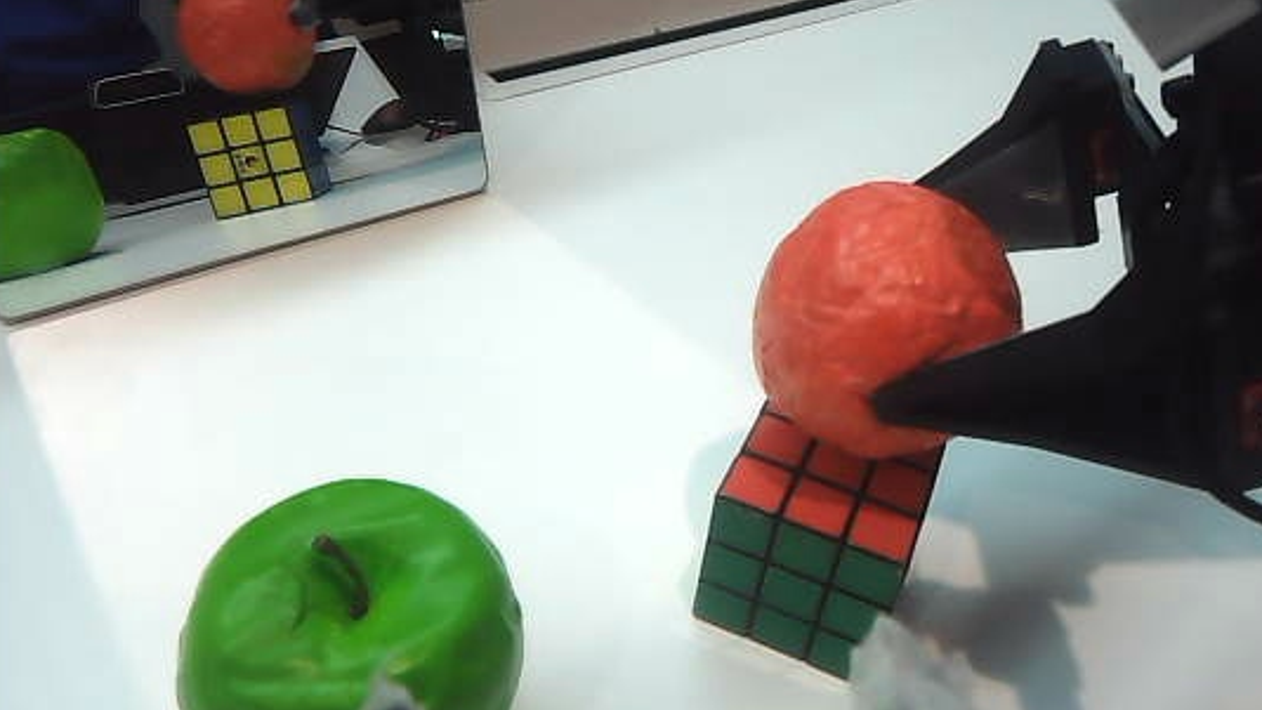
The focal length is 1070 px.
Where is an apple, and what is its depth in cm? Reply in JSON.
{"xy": [362, 579], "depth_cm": 25.1}
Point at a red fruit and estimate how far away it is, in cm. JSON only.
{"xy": [892, 281], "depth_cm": 26.1}
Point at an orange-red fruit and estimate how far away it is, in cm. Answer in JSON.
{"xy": [241, 41], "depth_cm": 40.5}
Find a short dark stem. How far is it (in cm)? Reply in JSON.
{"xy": [326, 543], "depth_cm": 24.3}
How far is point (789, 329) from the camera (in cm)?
27.4
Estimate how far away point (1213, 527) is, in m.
0.400
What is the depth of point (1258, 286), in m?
0.250
